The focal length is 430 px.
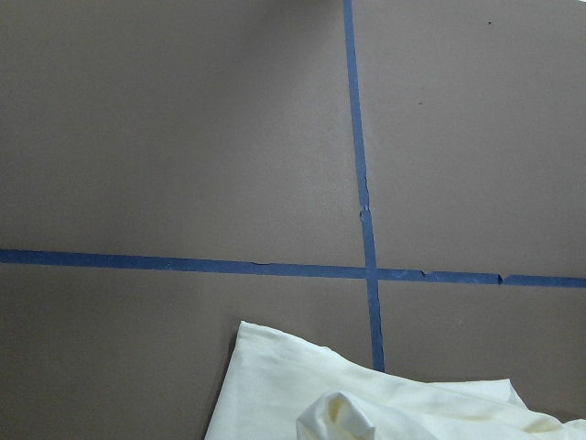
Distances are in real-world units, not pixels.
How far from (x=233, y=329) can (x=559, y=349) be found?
0.289 meters

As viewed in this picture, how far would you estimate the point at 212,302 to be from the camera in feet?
1.065

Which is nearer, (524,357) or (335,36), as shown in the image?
(524,357)

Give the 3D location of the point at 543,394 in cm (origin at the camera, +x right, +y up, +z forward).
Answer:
(21.1, -14.5, 35.7)

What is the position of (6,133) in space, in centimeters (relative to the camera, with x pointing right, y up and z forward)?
(-22.7, 7.1, 33.6)

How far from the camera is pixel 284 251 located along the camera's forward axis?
0.351 m

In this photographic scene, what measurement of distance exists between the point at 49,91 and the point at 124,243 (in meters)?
0.151

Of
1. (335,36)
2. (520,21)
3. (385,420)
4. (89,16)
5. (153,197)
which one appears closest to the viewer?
(385,420)

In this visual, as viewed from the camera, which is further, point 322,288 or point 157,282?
point 322,288

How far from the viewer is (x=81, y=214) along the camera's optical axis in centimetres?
32.6

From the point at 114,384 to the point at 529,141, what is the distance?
0.463 meters

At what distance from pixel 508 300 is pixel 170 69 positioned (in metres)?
0.372

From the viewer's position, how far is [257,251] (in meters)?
0.346

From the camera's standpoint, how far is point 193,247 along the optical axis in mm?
336

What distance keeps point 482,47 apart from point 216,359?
0.459 metres

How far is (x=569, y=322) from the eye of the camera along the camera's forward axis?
0.390 meters

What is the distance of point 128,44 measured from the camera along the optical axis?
392mm

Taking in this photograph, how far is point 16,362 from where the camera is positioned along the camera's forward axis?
28.1cm

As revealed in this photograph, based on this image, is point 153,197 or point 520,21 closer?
point 153,197

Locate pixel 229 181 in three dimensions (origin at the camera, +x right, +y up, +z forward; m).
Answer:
(-0.055, 0.035, 0.363)

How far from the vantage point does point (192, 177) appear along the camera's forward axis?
35.8 cm

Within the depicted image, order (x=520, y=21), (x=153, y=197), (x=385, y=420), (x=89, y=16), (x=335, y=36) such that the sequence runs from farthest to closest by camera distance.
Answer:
1. (x=520, y=21)
2. (x=335, y=36)
3. (x=89, y=16)
4. (x=153, y=197)
5. (x=385, y=420)

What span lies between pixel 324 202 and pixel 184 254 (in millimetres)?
128
